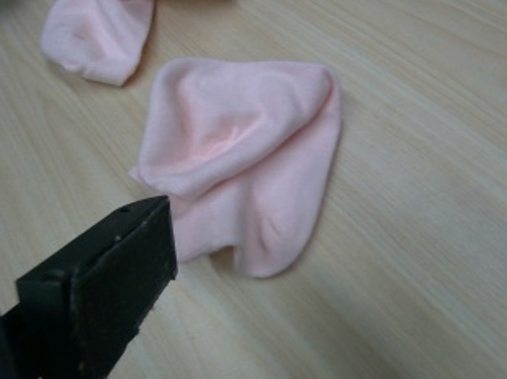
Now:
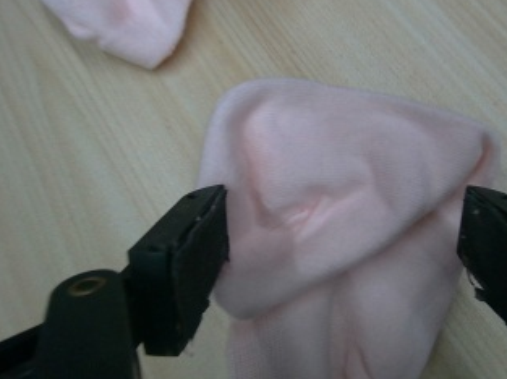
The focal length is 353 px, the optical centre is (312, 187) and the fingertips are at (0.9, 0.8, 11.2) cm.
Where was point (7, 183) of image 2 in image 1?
[20, 174]
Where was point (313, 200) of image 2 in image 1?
[228, 131]
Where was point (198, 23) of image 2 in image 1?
[151, 55]
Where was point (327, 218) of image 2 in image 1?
[238, 141]
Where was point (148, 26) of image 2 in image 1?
[116, 59]
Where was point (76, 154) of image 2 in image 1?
[70, 147]
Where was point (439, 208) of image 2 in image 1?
[311, 123]
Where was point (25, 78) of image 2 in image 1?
[34, 107]
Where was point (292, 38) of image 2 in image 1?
[212, 53]
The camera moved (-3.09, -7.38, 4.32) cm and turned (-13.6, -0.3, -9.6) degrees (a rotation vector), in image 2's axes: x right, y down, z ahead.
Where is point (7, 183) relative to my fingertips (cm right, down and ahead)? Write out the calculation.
In image 1: (20, 174)
Lens distortion: small
Corrected for the turn = (20, 174) rotated by (13.6, 0.3, 9.6) degrees = (21, 36)
Shift in y = 36 - 183 = -147 px
Pixels from centre = 36 - 187 = -151 px
Depth = (focal length * move down - pixels from centre * move ahead) / shift = (353 * (-7.38) - (-151) * 4.32) / (-147) = (-2605.14 - (-652.32)) / (-147) = -1952.82 / (-147) = 13.3 cm
Right of the camera ≈ -11.7 cm
Down from the camera ≈ -0.1 cm
From the fingertips = (right, down, depth) - fingertips = (-11.7, -0.1, 13.3) - (0.9, 0.8, 11.2) = (-12.6, -0.9, 2.1) cm
Would closing now pinch that exact spot? no
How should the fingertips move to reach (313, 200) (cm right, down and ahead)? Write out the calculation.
In image 1: (228, 131)
Lens distortion: small
Corrected for the turn = (228, 131) rotated by (13.6, 0.3, 9.6) degrees = (242, 26)
Shift in y = 26 - 200 = -174 px
Pixels from centre = 26 - 187 = -161 px
Depth = (focal length * move down - pixels from centre * move ahead) / shift = (353 * (-7.38) - (-161) * 4.32) / (-174) = (-2605.14 - (-695.52)) / (-174) = -1909.62 / (-174) = 11.0 cm
Right of the camera = (x - centre x) * depth / focal length = (313 - 312) * 11.0 / 353 = 0.0 cm
Down from the camera = (y - centre y) * depth / focal length = (200 - 187) * 11.0 / 353 = 0.4 cm
From the fingertips = (right, down, depth) - fingertips = (0.0, 0.4, 11.0) - (0.9, 0.8, 11.2) = (-0.9, -0.4, -0.2) cm
Would closing now pinch that exact spot? yes
